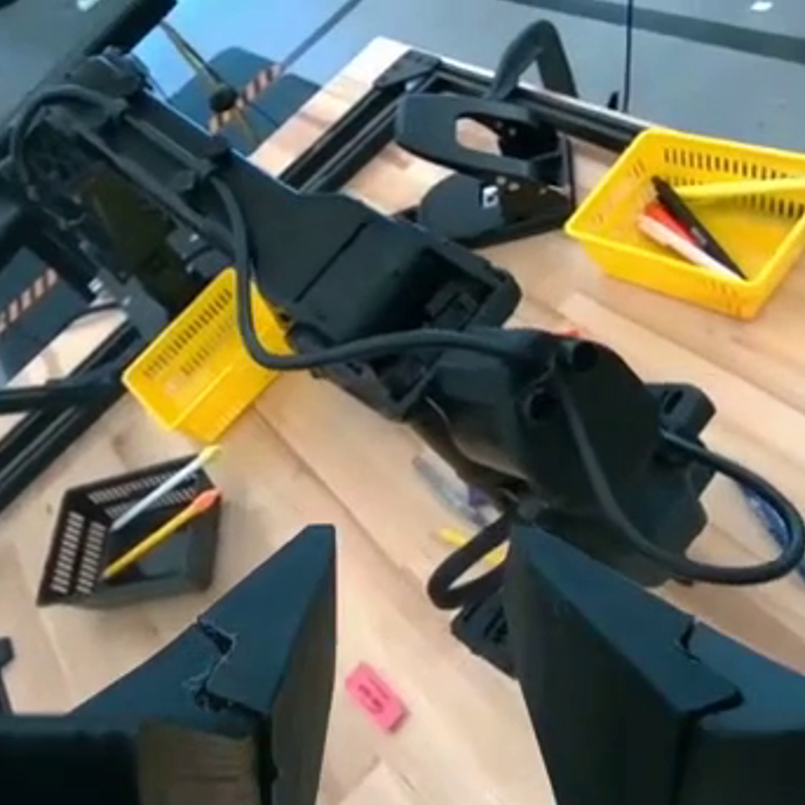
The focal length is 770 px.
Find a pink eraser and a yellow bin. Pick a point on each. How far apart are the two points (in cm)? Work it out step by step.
Pink eraser: pixel (367, 686), depth ≈ 51.6 cm
Yellow bin: pixel (763, 224), depth ≈ 55.8 cm
Gap in the image plane ≈ 43.7 cm
Depth gap = 55.8 - 51.6 = 4.2 cm
Total distance = √(gap in the image plane² + depth gap²) = √(43.7² + 4.2²) = 43.9 cm
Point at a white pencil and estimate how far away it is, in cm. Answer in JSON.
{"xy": [205, 456], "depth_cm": 64.8}
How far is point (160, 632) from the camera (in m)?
0.629
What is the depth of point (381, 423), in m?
0.636
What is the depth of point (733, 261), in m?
0.552
